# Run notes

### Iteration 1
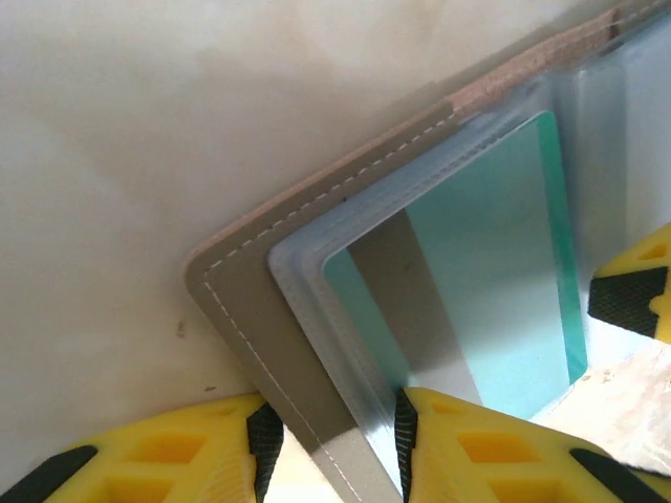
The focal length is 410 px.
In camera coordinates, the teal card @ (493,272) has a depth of 90 millimetres.

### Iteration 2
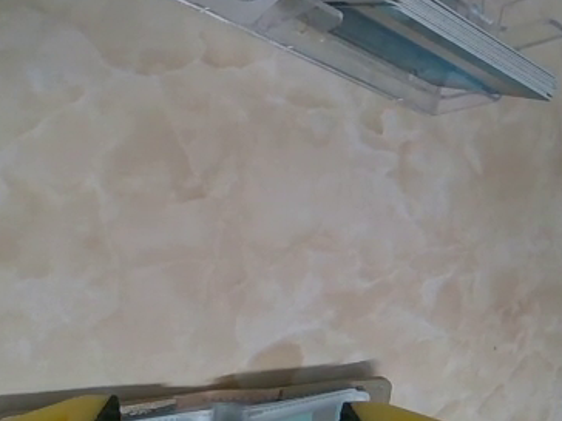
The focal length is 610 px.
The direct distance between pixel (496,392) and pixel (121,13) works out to 261 millimetres.
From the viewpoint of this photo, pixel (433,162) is 271 millimetres away.
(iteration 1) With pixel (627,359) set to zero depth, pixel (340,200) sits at -85 millimetres.
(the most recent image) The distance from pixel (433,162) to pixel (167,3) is 139 millimetres.
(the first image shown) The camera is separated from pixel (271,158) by 71 millimetres.
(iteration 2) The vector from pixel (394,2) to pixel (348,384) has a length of 150 millimetres.
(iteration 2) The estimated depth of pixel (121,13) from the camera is 177 millimetres.
